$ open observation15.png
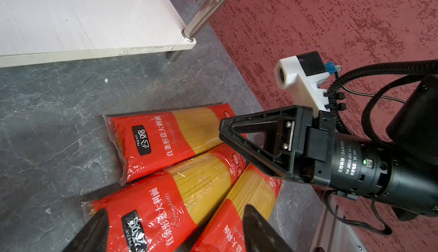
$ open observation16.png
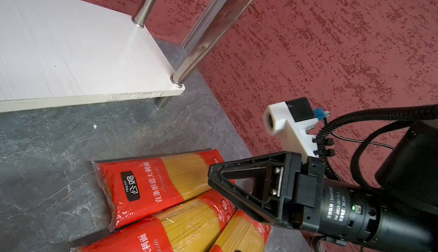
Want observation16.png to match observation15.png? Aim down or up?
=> Down
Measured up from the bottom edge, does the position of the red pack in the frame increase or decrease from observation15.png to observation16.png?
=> Decrease
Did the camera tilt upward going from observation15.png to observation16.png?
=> Yes
